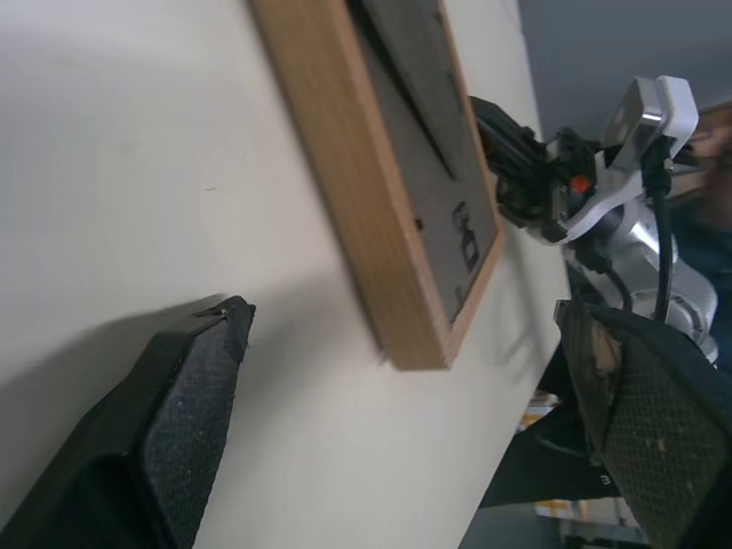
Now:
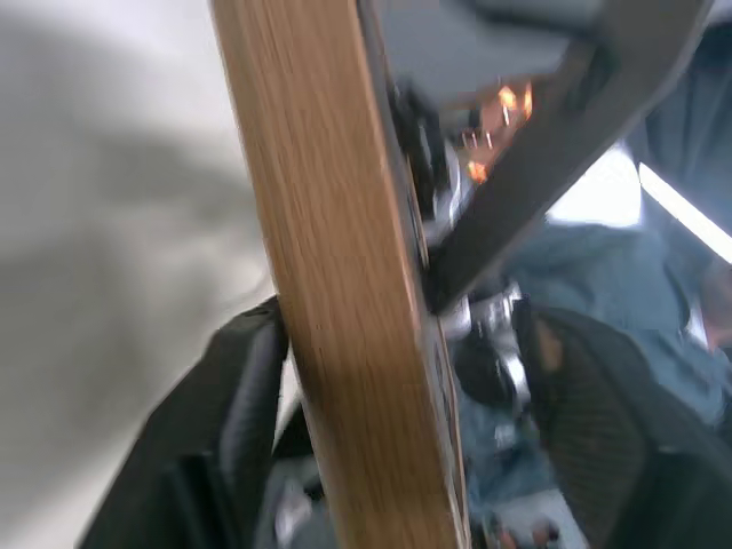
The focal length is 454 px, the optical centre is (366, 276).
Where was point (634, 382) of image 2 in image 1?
on the gripper
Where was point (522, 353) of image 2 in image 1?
on the gripper
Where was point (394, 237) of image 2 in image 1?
moved
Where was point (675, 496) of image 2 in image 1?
on the gripper
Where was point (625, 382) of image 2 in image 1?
on the gripper
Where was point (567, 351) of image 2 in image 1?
on the gripper
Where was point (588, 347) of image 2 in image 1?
on the gripper
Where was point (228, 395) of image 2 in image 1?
on the gripper
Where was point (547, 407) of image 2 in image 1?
on the gripper
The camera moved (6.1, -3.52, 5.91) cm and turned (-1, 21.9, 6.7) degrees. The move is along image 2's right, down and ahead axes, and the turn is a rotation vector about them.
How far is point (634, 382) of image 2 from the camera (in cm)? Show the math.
Same point in image 1: it moves with the camera, so can't triangulate
Depth: about 6.6 cm
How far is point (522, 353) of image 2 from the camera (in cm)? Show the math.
Same point in image 1: it moves with the camera, so can't triangulate
Depth: about 9.7 cm
